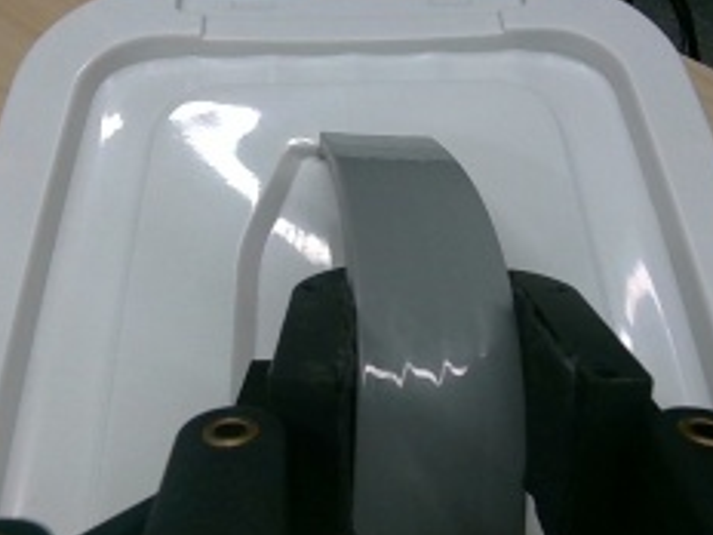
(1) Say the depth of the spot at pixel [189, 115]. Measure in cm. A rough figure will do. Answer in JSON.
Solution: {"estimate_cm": 22}
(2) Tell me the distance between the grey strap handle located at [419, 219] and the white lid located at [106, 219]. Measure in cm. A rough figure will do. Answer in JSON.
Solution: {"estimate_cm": 12}
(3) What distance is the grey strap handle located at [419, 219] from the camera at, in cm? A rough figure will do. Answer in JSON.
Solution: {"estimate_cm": 11}
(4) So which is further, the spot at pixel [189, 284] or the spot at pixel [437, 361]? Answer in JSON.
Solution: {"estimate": "spot at pixel [189, 284]"}
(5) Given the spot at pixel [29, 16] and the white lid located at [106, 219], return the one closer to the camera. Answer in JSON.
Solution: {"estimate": "white lid located at [106, 219]"}
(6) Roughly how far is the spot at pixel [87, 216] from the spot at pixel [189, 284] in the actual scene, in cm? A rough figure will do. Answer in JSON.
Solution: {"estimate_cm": 4}
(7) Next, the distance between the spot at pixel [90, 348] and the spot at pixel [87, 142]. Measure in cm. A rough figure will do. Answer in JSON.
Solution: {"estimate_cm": 7}
